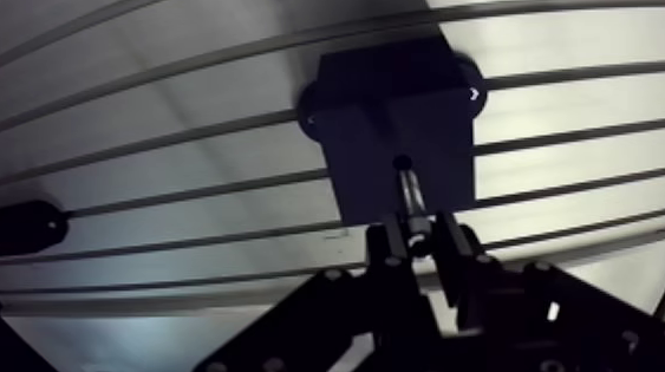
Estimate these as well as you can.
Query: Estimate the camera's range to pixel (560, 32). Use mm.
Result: Approx. 243 mm
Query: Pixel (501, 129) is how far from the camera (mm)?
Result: Approx. 289 mm
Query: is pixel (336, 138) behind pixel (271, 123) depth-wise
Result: No
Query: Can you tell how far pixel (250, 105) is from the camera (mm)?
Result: Approx. 284 mm
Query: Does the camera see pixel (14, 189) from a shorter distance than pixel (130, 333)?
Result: Yes
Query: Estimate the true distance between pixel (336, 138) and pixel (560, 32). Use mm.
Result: Approx. 159 mm
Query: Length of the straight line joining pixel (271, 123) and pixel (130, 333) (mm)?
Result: Approx. 313 mm
